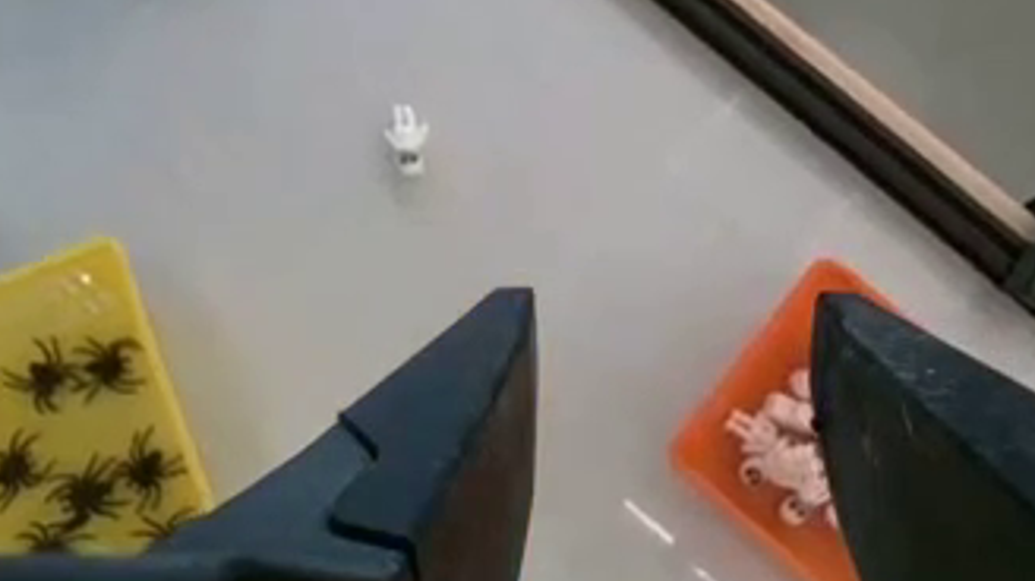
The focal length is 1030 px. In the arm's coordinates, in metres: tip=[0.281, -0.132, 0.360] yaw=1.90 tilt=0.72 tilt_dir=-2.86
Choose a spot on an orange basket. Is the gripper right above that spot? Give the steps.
Orange basket: at (774, 440)
Spot straight below the gripper: (588, 511)
Offset right in the picture ≈ 0.082 m
Offset up in the picture ≈ 0.030 m
Picture right, in the arm's axes = (cos(yaw), sin(yaw)) = (cos(1.90), sin(1.90)) = (-0.323, 0.946)
Picture up, in the arm's axes = (-sin(yaw), cos(yaw)) = (-0.946, -0.323)
Move = offset right × picture right + offset up × picture up = 0.082 × (-0.323, 0.946) + 0.030 × (-0.946, -0.323) = (-0.055, 0.068) m
New position = tip + move = (0.281, -0.132) + (-0.055, 0.068) = (0.226, -0.064) m
Length of the move = √((-0.055)² + 0.068²) = 0.087 m
Lined up (within 0.02 m)? 0.087 ≥ 0.02, so no
